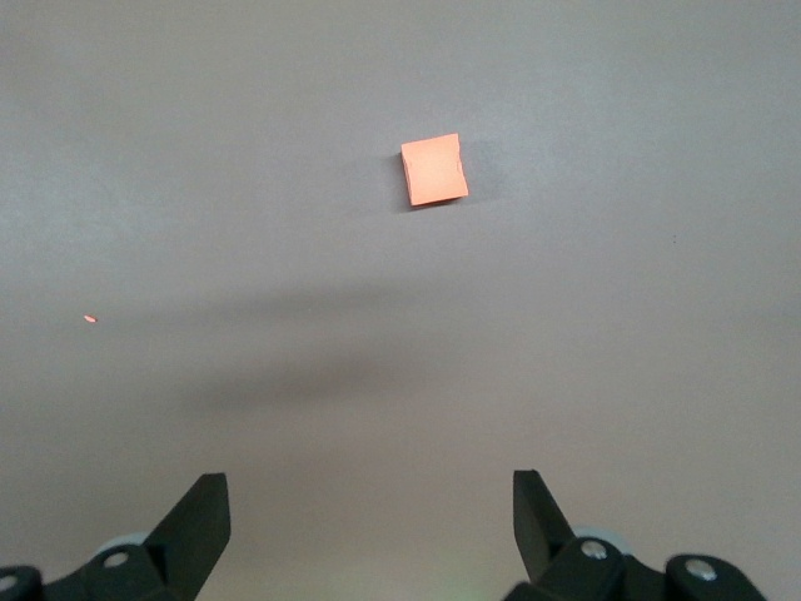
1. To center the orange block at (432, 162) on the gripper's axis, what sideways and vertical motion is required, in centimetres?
right: 4.4, up: 16.5
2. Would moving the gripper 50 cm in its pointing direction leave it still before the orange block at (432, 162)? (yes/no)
No.
